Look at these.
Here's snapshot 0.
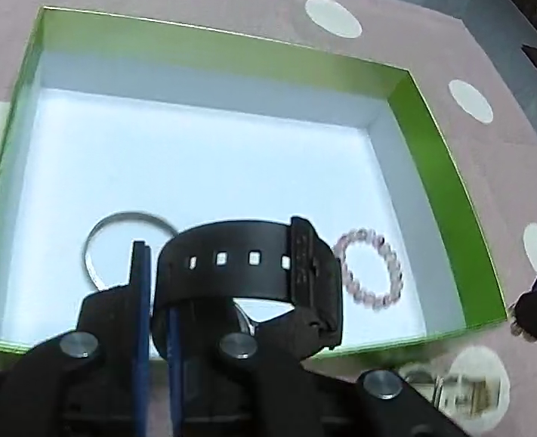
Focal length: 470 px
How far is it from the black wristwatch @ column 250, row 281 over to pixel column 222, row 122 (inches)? 9.9 inches.
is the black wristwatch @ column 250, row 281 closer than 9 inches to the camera Yes.
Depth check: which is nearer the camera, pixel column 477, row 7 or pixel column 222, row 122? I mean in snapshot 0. Pixel column 222, row 122.
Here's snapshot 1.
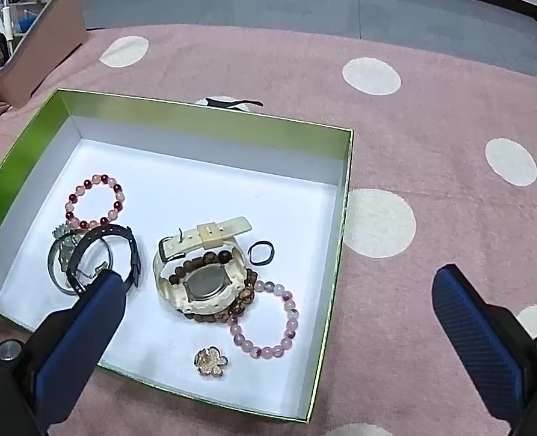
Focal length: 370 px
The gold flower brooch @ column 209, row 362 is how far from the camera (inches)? 9.5 inches.
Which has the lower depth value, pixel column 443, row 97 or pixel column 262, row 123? Pixel column 262, row 123.
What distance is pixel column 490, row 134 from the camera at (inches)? 14.4 inches.
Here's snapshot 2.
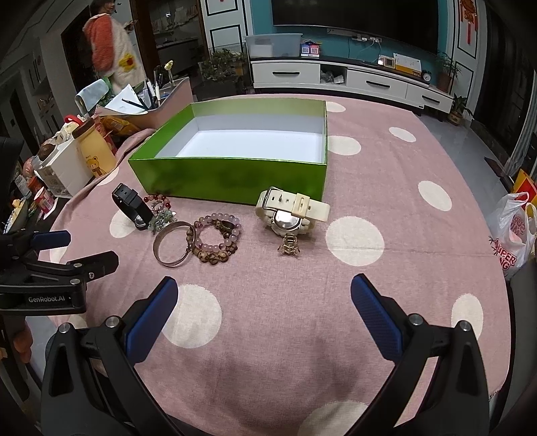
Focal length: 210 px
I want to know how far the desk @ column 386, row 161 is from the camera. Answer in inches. 12.2 inches.
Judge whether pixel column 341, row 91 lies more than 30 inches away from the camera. Yes.
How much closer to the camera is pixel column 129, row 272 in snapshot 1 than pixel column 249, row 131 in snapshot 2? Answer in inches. 4.9 inches.
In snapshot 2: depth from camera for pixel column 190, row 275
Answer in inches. 8.4 inches.
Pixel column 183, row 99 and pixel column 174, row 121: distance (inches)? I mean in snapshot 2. 9.7 inches.
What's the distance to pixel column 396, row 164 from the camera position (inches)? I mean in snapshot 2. 12.0 inches.
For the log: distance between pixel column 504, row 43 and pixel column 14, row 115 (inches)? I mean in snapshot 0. 89.6 inches.
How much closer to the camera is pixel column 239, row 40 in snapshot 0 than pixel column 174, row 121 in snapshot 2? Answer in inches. 1.8 inches.
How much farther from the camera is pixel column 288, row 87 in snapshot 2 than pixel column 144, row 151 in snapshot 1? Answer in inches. 49.0 inches.
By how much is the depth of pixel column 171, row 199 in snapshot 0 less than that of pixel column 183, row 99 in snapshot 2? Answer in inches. 8.3 inches.
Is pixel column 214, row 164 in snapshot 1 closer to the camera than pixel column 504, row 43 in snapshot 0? Yes.
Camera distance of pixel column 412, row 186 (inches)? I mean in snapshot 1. 13.0 inches.
